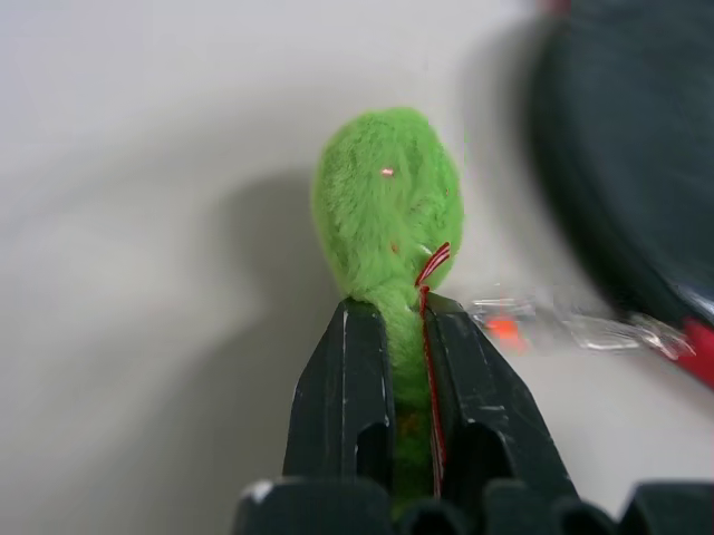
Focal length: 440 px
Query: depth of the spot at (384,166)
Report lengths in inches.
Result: 3.8 inches
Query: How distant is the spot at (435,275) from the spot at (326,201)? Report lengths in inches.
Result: 1.1 inches
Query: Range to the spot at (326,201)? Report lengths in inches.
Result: 3.7 inches
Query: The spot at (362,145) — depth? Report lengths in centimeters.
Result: 9.7 centimeters
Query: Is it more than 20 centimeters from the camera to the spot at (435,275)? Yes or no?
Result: no
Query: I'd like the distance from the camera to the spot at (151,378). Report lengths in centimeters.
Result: 9.7 centimeters
